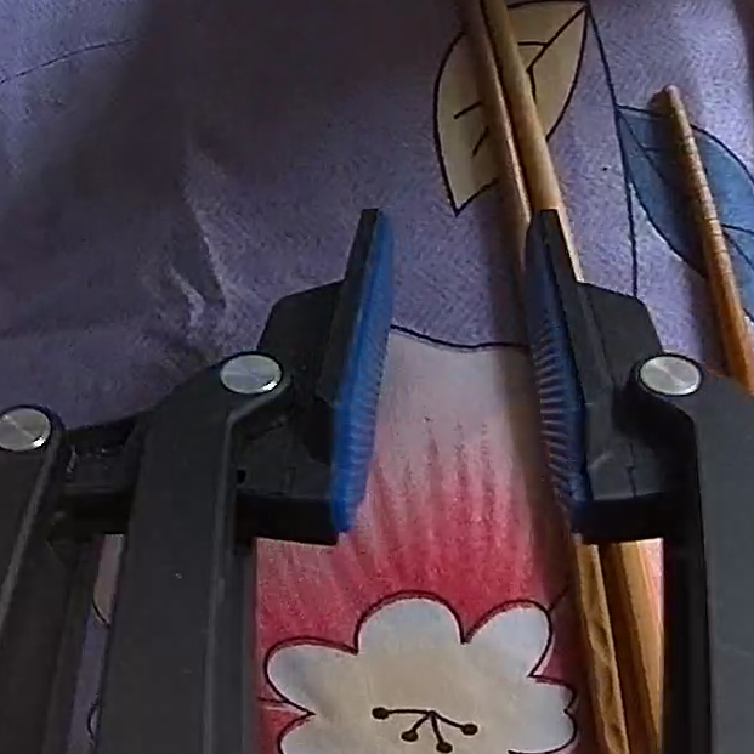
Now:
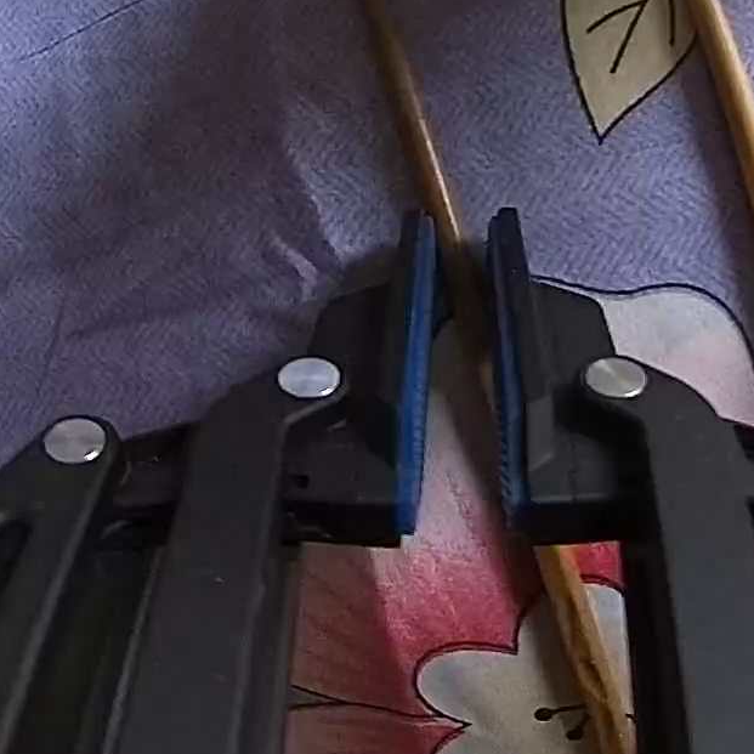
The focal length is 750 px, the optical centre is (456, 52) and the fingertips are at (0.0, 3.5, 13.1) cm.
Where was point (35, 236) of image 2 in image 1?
out of view
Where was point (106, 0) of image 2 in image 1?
[48, 48]
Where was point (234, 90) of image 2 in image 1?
[149, 139]
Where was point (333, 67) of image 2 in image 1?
[232, 129]
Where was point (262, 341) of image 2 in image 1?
[154, 356]
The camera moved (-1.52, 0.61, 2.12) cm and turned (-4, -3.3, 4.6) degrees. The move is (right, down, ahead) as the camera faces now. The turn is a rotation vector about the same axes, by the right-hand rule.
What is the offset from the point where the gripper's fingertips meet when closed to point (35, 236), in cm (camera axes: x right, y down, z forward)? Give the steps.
Match in image 1: out of view, so can't triangulate
Estimated depth ≈ 13.2 cm
Right of the camera ≈ -8.6 cm
Down from the camera ≈ 3.7 cm
Offset = (right, down, depth) - fingertips = (-8.6, 3.7, 13.2) - (0.0, 3.5, 13.1) = (-8.6, 0.2, 0.1) cm
Between the fingers? no
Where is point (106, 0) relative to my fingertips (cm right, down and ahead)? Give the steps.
Match in image 1: (48, 48)
Lens distortion: too large to triangulate
Estimated depth ≈ 14.8 cm
Right of the camera ≈ -7.5 cm
Down from the camera ≈ -1.1 cm
Offset = (right, down, depth) - fingertips = (-7.5, -1.1, 14.8) - (0.0, 3.5, 13.1) = (-7.5, -4.6, 1.7) cm
Between the fingers? no
